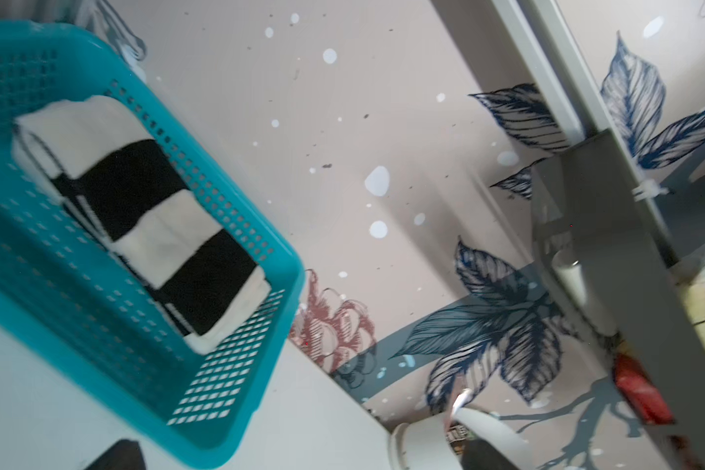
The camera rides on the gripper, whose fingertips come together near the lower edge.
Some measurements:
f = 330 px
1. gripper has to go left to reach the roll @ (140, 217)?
yes
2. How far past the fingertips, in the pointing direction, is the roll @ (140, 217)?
Looks like 8.9 in.
